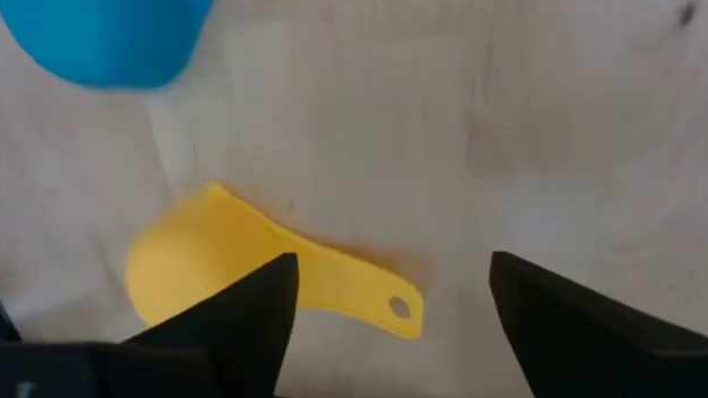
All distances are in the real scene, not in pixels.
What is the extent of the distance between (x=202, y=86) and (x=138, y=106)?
36 mm

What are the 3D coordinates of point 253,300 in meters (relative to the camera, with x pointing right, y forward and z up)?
(-0.020, 0.074, -0.020)

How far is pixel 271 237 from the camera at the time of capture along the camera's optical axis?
6.60 inches

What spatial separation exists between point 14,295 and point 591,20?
35.6 centimetres

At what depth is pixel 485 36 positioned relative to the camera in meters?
0.119

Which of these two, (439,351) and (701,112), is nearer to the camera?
(701,112)

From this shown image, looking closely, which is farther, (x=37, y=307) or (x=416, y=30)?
(x=37, y=307)

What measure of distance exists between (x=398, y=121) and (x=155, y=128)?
109mm

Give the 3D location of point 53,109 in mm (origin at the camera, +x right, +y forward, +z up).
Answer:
(-144, 178, 43)

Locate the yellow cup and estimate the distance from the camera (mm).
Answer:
[172,270], 145 mm

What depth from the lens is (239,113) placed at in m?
0.153

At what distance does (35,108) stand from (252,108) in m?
0.118

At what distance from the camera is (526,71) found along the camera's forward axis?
120 mm

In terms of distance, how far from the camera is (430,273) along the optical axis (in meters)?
0.160

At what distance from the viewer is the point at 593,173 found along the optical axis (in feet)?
0.417

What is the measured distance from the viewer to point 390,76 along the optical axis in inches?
5.19

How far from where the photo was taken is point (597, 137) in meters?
0.122

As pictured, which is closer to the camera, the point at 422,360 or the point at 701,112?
the point at 701,112
